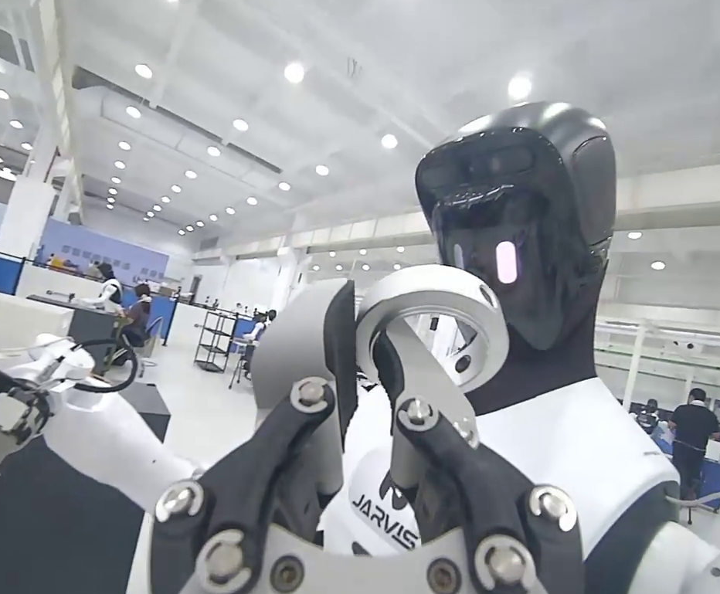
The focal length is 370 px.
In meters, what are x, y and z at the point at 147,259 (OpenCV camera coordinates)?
(-4.109, -0.718, 7.116)

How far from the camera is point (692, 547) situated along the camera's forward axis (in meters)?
0.218

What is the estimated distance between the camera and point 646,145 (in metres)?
4.373

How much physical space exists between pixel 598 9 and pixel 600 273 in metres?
4.329

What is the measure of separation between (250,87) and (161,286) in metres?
3.788

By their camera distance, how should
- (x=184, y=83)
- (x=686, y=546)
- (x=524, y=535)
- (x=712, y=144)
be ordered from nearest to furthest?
(x=524, y=535)
(x=686, y=546)
(x=712, y=144)
(x=184, y=83)

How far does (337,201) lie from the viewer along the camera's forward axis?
722.6 cm

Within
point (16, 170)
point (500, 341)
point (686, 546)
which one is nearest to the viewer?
point (500, 341)

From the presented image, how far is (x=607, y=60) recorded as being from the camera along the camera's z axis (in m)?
3.618

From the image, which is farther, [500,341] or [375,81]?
[375,81]

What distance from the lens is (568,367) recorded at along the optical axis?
13.23 inches

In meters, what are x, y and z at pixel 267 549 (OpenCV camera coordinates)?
(-0.016, 0.044, 0.061)

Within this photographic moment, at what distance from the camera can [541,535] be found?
64 mm

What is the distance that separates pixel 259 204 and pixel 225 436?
222.10 inches

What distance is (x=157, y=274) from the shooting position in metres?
7.178

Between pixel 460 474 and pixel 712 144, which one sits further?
pixel 712 144

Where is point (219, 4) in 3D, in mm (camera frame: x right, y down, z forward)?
(-1579, -3294, 4165)

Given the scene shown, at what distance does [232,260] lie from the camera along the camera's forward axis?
744.1cm

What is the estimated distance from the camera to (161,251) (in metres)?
7.350

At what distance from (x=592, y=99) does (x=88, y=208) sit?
8.568m

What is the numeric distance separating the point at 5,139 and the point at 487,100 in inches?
306.93

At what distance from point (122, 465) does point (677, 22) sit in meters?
4.896

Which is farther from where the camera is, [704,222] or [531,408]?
[704,222]
